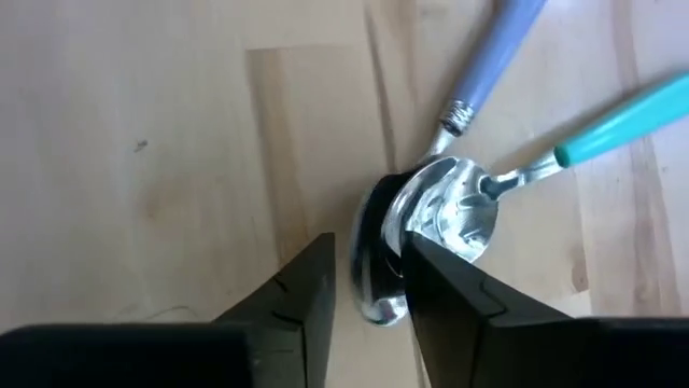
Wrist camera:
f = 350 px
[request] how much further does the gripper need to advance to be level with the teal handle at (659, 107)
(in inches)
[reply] 2.4 in
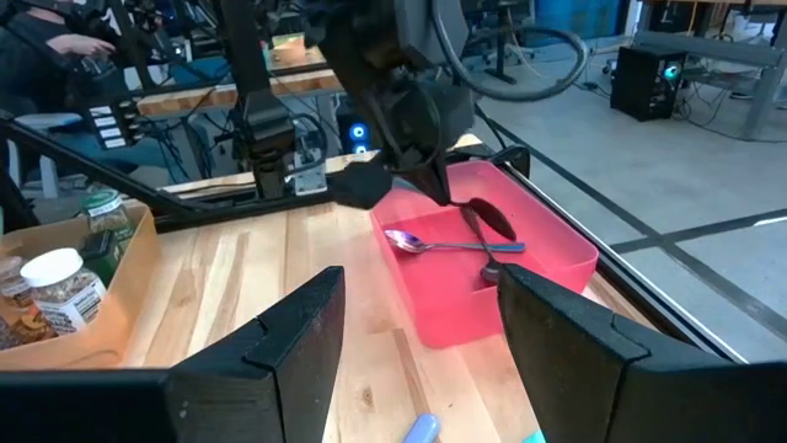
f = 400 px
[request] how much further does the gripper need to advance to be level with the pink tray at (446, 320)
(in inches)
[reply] 8.4 in
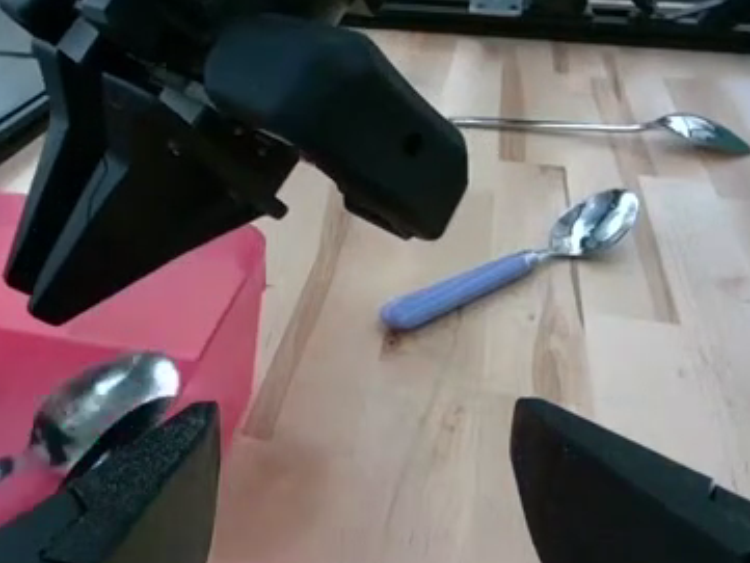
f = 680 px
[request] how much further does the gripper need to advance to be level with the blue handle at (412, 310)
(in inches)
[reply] 7.3 in
